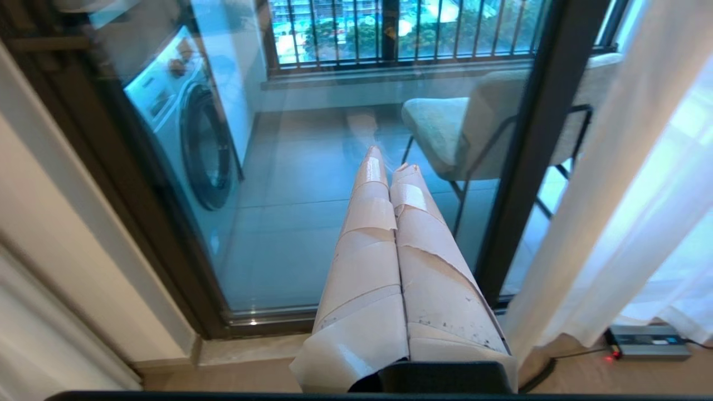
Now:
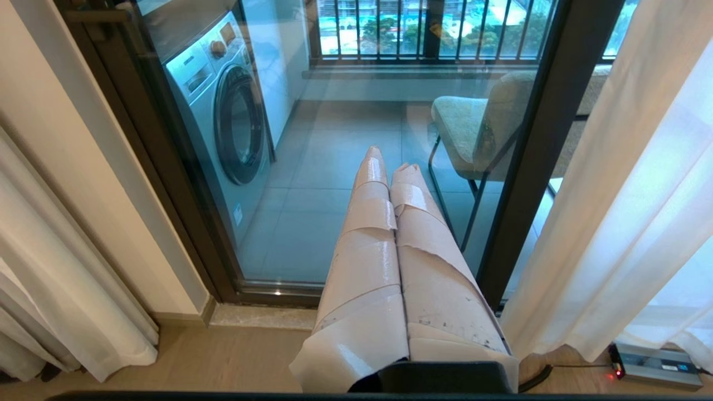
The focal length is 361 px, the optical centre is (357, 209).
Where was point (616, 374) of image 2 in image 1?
[614, 356]
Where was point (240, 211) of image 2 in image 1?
[216, 238]
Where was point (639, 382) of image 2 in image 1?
[635, 360]
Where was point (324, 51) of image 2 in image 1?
[281, 60]
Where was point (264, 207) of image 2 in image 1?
[239, 233]
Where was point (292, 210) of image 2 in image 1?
[270, 232]
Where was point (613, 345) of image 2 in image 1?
[608, 328]
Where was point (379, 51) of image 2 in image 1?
[338, 57]
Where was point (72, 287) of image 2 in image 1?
[32, 348]
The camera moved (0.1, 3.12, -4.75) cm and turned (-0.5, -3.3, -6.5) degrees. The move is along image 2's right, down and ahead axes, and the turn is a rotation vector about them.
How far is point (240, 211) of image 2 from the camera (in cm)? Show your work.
Same point in image 1: (216, 238)
Lens distortion: small
With the camera's turn undone = (216, 238) rotated by (0.5, 3.3, 6.5) degrees = (237, 220)
Parallax in y = 220 − 211 = 9 px, too small to triangulate
Depth ≈ 112.8 cm
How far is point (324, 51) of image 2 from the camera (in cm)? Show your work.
Same point in image 1: (281, 60)
Lens distortion: small
With the camera's turn undone = (281, 60) rotated by (0.5, 3.3, 6.5) degrees = (320, 51)
Parallax in x = 320 − 324 = -4 px, too small to triangulate
Depth ≈ 75.1 cm
